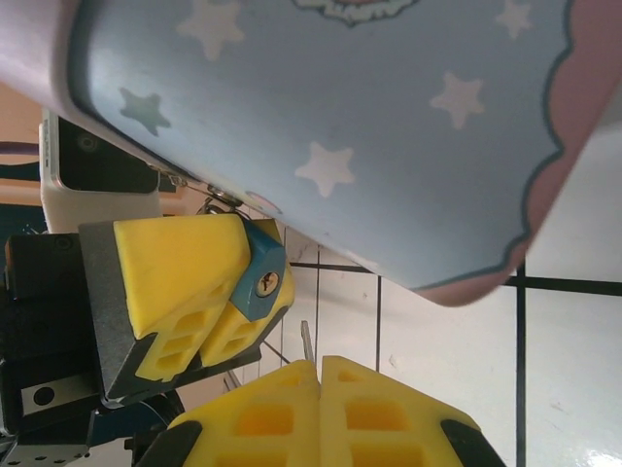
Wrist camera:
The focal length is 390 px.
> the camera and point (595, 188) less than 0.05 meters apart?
No
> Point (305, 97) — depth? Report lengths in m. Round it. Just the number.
0.05
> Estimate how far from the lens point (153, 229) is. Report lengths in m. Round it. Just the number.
0.11
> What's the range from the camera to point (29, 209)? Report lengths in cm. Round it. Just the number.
66
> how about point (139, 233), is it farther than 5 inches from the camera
No
